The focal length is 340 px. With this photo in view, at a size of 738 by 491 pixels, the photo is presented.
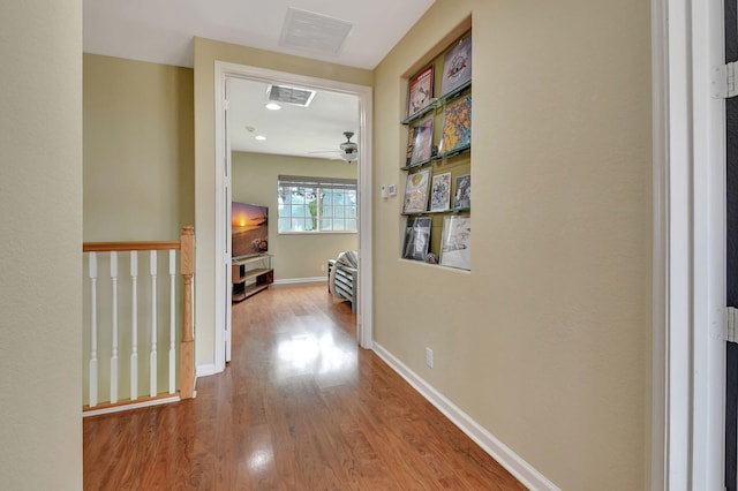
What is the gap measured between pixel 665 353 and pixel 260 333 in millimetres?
3396

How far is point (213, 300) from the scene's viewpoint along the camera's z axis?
263cm

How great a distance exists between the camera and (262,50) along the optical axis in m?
2.70

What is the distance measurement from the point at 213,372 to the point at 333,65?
2719 mm

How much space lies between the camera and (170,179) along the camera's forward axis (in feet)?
10.1

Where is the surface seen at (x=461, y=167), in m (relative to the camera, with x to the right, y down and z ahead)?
(0.58, -0.49, 2.11)

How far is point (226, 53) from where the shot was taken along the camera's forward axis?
2.61 meters

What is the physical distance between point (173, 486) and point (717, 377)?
78.9 inches

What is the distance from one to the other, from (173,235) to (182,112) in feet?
3.74

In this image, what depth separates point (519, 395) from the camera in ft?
4.92

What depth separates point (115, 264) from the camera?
203 cm

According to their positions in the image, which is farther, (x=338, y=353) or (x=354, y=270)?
(x=354, y=270)

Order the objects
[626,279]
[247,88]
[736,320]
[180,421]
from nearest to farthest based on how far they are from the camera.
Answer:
[736,320] → [626,279] → [180,421] → [247,88]

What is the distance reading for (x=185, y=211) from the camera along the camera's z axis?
3135mm

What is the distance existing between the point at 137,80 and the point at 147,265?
163 cm

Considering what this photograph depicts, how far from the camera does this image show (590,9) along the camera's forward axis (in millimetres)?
1188

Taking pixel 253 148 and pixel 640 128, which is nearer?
pixel 640 128

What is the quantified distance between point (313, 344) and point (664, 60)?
308 centimetres

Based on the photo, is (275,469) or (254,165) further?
(254,165)

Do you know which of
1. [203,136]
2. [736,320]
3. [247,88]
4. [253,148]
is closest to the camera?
[736,320]

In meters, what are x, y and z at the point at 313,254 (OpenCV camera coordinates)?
(-1.18, 0.18, 7.09)

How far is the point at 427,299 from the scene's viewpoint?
2240 millimetres

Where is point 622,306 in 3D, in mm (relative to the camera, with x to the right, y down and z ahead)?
(832, 199, 1104)
